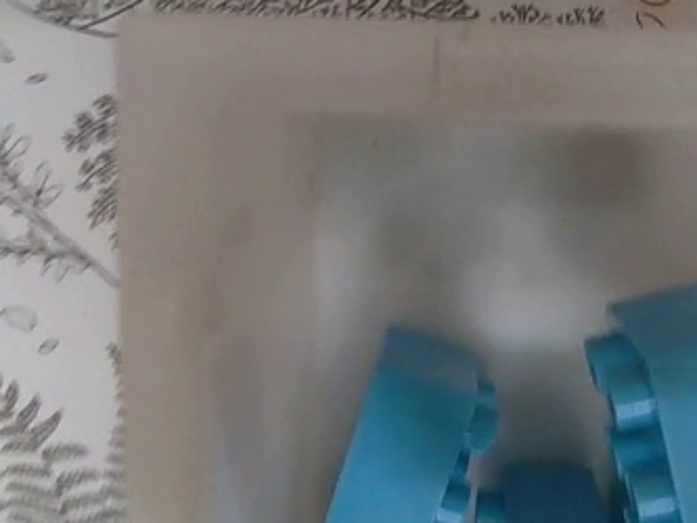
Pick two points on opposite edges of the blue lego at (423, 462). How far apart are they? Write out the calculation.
True span ≈ 2.2 cm
Endpoints: (352, 440), (468, 477)
Span in pixels = √((468 − 352)² + (477 − 440)²) = 122 px
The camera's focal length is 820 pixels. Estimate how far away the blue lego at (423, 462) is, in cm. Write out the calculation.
Distance = focal length × true span / span in pixels = 820 × 2.2 / 122 = 14.8 cm
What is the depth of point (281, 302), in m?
0.169
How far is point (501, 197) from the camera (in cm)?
16.6
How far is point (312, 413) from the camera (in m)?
0.182
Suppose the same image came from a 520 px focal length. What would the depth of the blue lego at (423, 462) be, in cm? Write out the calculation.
Distance = focal length × true span / span in pixels = 520 × 2.2 / 122 = 9.4 cm
